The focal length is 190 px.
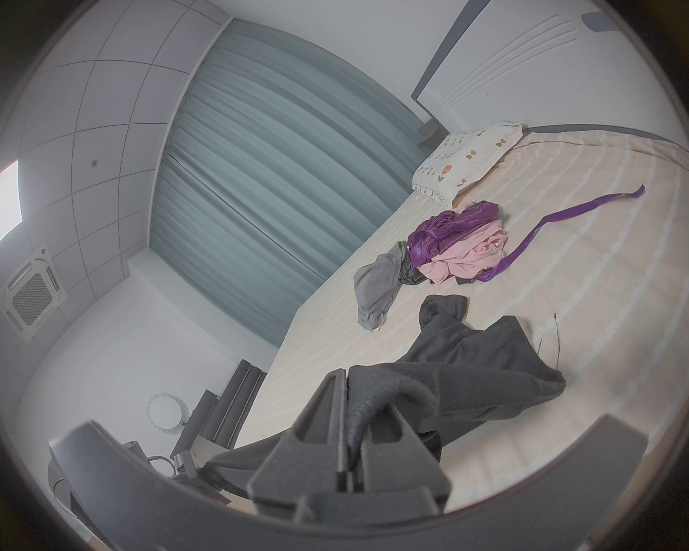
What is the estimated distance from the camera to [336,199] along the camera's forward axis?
5.133ft

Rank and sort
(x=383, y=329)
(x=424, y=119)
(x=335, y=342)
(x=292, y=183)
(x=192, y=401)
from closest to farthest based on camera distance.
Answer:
(x=383, y=329) → (x=335, y=342) → (x=424, y=119) → (x=292, y=183) → (x=192, y=401)

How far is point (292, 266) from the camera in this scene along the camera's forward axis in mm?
1973

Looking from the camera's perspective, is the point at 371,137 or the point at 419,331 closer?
the point at 419,331

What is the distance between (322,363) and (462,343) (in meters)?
0.566

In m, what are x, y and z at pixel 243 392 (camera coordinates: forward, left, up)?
(2.063, 1.358, -1.569)

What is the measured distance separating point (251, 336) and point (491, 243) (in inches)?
121.91

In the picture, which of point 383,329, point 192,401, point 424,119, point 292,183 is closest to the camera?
point 383,329

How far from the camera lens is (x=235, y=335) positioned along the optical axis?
2.490 m

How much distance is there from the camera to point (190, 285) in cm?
239.2

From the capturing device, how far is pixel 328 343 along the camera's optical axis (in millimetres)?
759

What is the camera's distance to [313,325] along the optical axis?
1083 mm

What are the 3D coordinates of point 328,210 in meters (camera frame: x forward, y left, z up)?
(1.625, 0.136, 0.589)

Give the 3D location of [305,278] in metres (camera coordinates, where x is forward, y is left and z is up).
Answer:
(2.031, 0.424, -0.024)

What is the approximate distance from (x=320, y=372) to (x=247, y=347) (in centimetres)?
242.9

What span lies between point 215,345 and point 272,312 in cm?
109.4

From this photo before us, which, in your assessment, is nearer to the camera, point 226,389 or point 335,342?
point 335,342

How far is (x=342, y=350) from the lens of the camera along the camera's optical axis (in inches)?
24.92

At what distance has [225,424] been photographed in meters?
1.638

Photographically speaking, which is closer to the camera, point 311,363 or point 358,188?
point 311,363

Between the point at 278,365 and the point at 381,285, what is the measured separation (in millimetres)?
978

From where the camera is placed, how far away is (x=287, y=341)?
4.419ft

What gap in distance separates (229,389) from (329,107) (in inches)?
128.61
